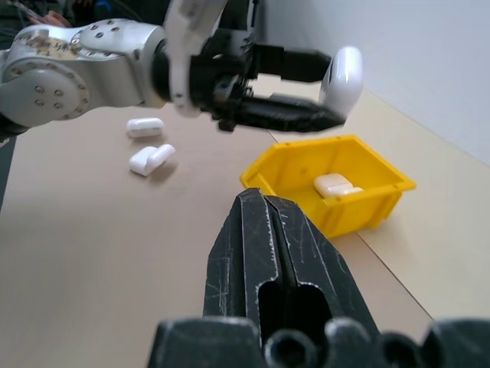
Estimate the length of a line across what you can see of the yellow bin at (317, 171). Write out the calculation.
Real size ≈ 16.0 cm
Endpoints: (272, 145), (389, 214)
Apparent size = √((389 − 272)² + (214 − 145)²) = 136 px
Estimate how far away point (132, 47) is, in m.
0.223
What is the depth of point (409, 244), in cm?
38.1
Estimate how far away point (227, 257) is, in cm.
6.3
